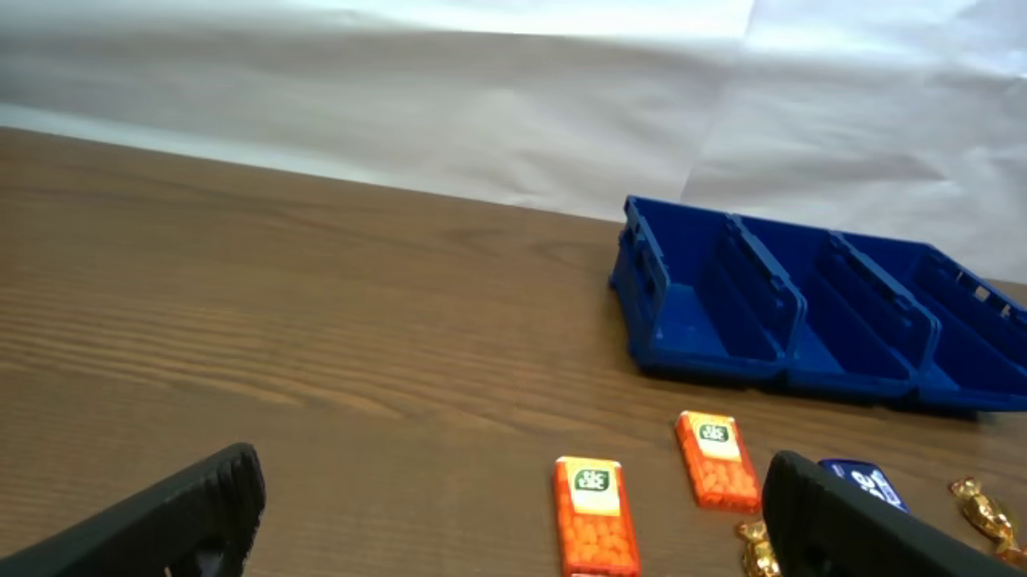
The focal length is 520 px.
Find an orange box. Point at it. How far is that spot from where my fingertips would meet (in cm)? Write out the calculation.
Where the fingertips would meet: pixel (503, 482), depth ≈ 9.6 cm
Orange box: pixel (594, 513), depth ≈ 26.8 cm
Forward = object depth - fingertip depth = 26.8 - 9.6 = 17.2 cm
Right of the fingertips ≈ 4.7 cm
Down from the fingertips ≈ 8.0 cm
Total distance = √(forward² + right² + down²) = √(17.2² + 4.7² + 8.0²) = 19.5 cm
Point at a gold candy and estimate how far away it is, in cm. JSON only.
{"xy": [750, 529], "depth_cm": 28.6}
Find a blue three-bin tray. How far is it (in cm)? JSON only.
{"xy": [782, 305], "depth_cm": 37.0}
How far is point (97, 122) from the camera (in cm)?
59.9
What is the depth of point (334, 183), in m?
0.601
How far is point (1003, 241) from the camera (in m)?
0.624
